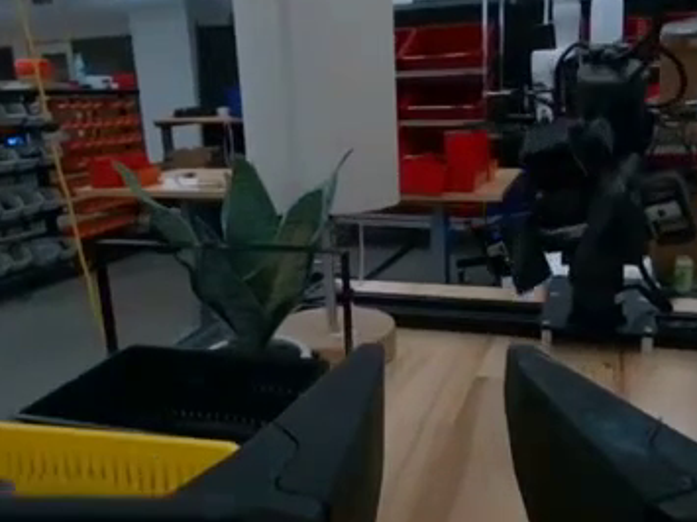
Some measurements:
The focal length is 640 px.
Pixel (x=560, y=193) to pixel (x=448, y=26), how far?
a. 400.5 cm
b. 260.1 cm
a

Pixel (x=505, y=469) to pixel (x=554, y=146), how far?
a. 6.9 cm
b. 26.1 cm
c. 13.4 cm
b

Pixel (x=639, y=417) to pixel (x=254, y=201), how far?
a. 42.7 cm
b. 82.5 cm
a

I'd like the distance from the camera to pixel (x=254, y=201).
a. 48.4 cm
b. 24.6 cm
a

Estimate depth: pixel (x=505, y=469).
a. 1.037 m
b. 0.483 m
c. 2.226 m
b

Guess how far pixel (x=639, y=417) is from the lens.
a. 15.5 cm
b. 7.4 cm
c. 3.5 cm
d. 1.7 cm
b

